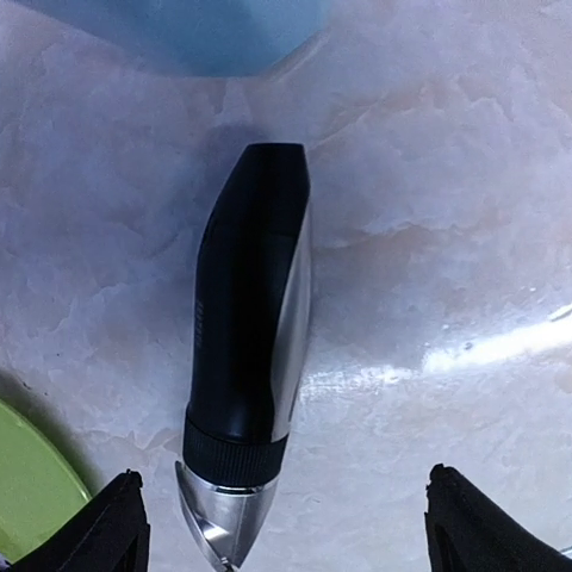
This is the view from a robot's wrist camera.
The arm's lateral step to align the jaws with the clipper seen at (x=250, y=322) is 0.4 in to the left.
